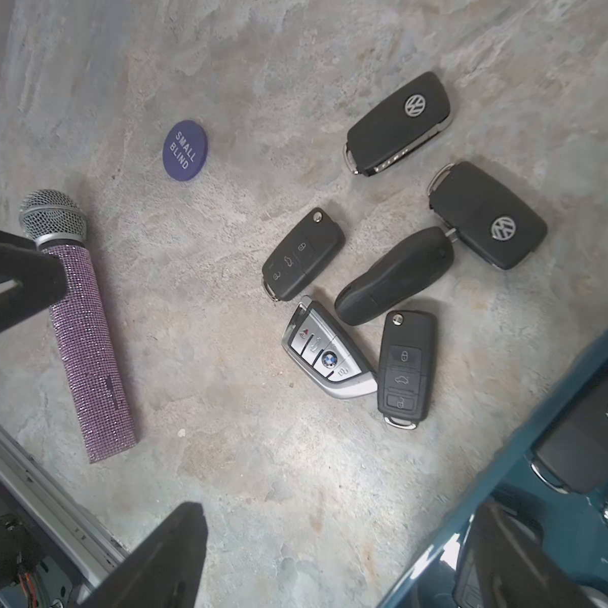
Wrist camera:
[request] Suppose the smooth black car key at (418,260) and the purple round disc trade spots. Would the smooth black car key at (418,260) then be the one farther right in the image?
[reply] no
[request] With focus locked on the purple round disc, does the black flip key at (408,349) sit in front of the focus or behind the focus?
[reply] in front of the focus
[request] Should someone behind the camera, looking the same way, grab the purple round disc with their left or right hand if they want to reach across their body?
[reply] right
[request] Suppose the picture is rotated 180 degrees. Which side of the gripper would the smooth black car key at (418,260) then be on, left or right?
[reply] left
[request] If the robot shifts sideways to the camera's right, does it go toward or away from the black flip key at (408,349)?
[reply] toward
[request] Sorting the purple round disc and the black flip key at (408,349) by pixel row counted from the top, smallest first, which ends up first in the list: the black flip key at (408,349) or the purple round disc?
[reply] the purple round disc
